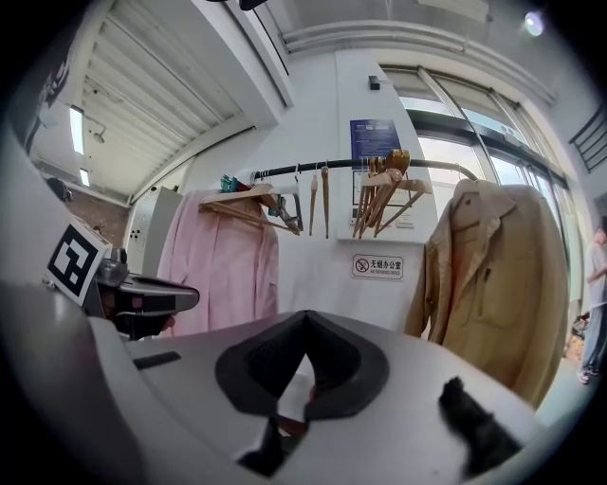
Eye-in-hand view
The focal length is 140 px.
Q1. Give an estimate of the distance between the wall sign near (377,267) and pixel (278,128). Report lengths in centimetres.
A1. 135.4 cm

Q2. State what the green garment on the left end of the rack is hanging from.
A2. That garment is pink, on a hanger.

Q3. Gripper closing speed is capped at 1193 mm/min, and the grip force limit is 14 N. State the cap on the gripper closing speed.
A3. 1193 mm/min

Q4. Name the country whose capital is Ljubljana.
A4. Ljubljana is the capital of Slovenia.

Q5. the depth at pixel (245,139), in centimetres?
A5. 118.3 cm

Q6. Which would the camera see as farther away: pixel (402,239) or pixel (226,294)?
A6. pixel (402,239)

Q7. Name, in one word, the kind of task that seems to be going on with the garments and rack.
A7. Hanging

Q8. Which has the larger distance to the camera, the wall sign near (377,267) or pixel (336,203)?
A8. pixel (336,203)

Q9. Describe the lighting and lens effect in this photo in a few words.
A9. Bright daylight, strong fisheye distortion

